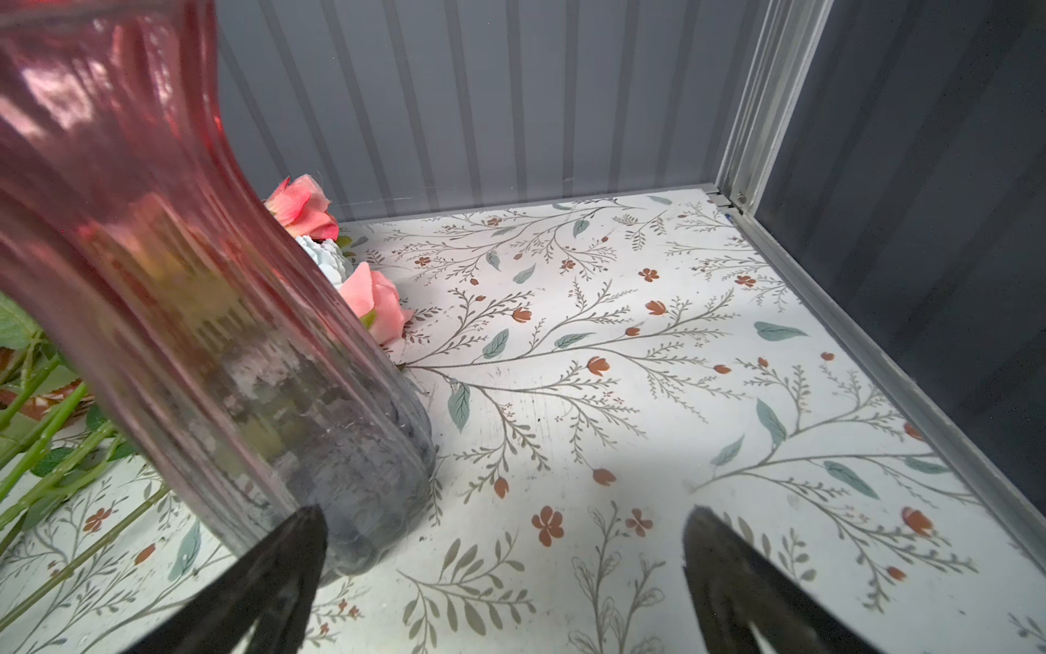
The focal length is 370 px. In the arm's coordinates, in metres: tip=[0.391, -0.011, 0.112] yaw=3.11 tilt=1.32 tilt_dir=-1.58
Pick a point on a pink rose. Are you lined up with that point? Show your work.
Pink rose: at (299, 203)
Spot straight below the gripper: (517, 628)
Gap right in the picture ≈ -0.165 m
Gap up in the picture ≈ 0.245 m
Picture right, in the arm's axes = (cos(yaw), sin(yaw)) = (cos(3.11), sin(3.11)) = (-1.000, 0.032)
Picture up, in the arm's axes = (-sin(yaw), cos(yaw)) = (-0.032, -1.000)
Move = gap right × picture right + gap up × picture up = -0.165 × (-1.000, 0.032) + 0.245 × (-0.032, -1.000) = (0.157, -0.250) m
Target = tip + move = (0.391, -0.011) + (0.157, -0.250) = (0.548, -0.261) m
Distance to move = √(0.157² + (-0.250)²) = 0.295 m
Lined up (within 0.02 m)? 0.295 ≥ 0.02, so no
